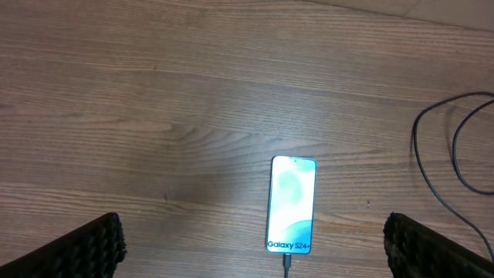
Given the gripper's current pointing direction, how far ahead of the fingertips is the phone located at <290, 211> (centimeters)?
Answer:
Roughly 25.1 centimeters ahead of the tips.
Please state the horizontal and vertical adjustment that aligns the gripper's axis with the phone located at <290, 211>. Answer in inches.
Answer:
It's 2.8 inches right and 8.6 inches down.
